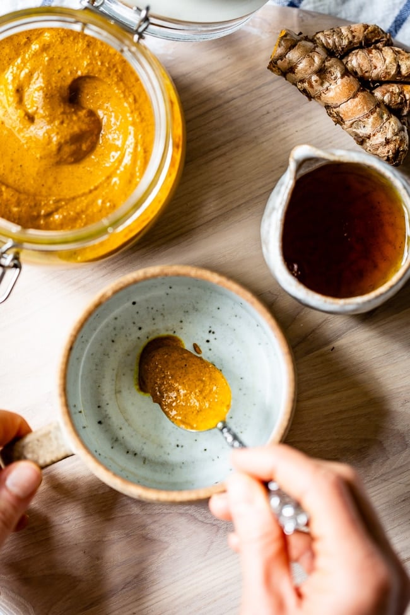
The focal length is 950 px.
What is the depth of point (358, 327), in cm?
46.5
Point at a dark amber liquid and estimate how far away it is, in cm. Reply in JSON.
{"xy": [344, 231], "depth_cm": 44.8}
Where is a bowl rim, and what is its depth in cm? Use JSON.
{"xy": [107, 295], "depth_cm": 42.6}
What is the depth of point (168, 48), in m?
0.46
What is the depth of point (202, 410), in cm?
46.0
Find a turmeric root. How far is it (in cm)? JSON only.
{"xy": [340, 95], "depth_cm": 44.3}
